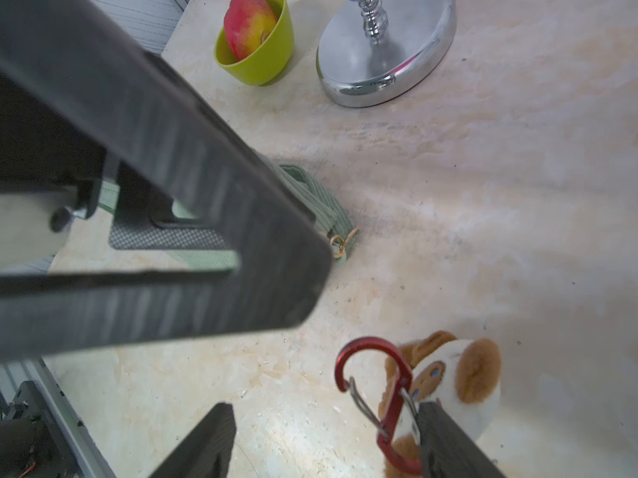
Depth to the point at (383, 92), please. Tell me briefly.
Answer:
Approximately 10.4 inches.
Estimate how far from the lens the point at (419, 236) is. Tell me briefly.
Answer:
Somewhere near 8.4 inches.
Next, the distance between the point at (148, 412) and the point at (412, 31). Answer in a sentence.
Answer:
I'd say 17.6 inches.
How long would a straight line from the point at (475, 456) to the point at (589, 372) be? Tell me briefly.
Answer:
Approximately 5.5 inches.
